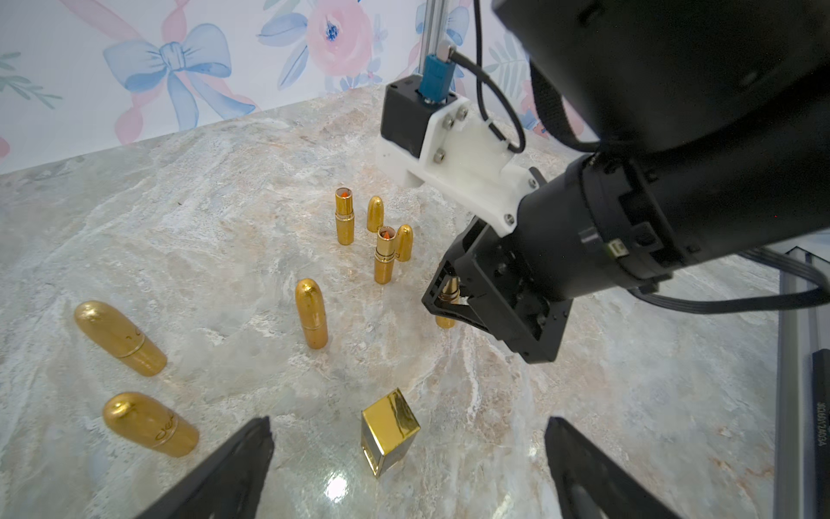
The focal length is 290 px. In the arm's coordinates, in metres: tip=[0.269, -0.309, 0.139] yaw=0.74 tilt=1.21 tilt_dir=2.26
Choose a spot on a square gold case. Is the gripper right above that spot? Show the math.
Square gold case: pixel (390, 431)
Spot straight below the gripper: (387, 489)
Error right in the image ≈ -0.003 m
Error up in the image ≈ 0.013 m
Image right, in the arm's axes = (cos(yaw), sin(yaw)) = (cos(0.74), sin(0.74)) = (0.738, 0.674)
Image up, in the arm's axes = (-sin(yaw), cos(yaw)) = (-0.674, 0.738)
Move = error right * image right + error up * image up = -0.003 * (0.738, 0.674) + 0.013 * (-0.674, 0.738) = (-0.011, 0.008) m
New position = tip + move = (0.269, -0.309) + (-0.011, 0.008) = (0.258, -0.301) m
Distance to move = sqrt((-0.011)^2 + 0.008^2) = 0.014 m
Lined up (within 0.02 m)? 0.014 < 0.02, so yes
